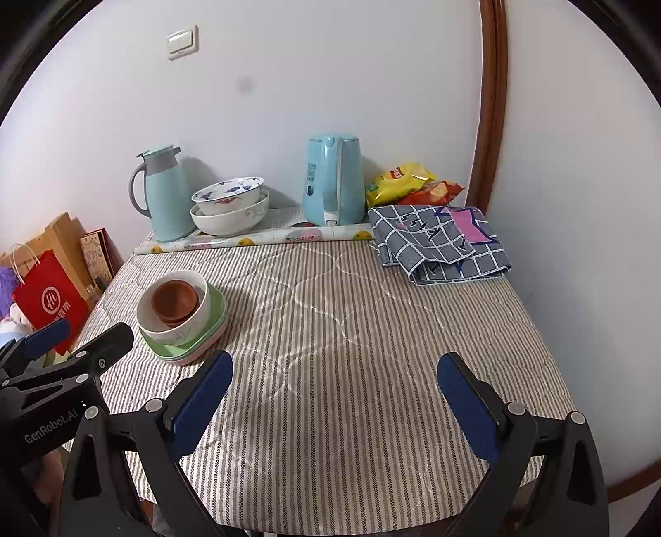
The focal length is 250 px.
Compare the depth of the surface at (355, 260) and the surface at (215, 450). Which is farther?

Looks like the surface at (355, 260).

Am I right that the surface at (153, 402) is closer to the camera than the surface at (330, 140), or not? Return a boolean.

true

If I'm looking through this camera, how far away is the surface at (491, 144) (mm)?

About 531 mm.

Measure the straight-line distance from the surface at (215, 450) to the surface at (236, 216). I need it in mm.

Best guess: 425 mm.

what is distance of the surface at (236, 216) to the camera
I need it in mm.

The depth is 484 mm.

